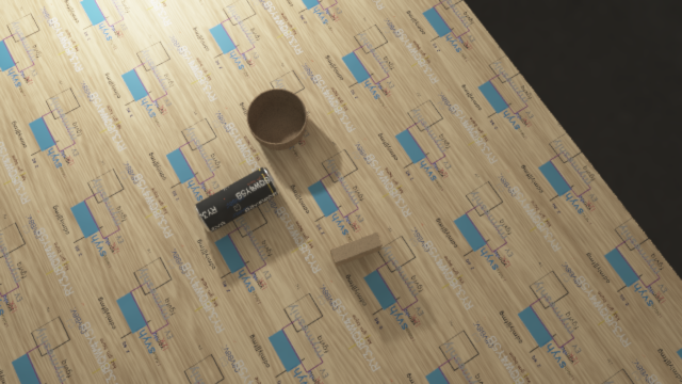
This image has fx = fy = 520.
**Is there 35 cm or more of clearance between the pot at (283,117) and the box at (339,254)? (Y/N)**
N

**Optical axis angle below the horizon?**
75°

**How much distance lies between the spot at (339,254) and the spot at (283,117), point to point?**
27 cm

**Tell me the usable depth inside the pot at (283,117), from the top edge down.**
5 cm

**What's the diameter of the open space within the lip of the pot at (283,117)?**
10 cm

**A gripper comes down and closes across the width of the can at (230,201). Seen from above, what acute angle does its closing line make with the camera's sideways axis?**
58°

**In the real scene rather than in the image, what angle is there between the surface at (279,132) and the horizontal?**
0°

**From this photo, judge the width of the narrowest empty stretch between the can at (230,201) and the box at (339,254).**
13 cm

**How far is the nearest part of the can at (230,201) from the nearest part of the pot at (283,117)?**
4 cm

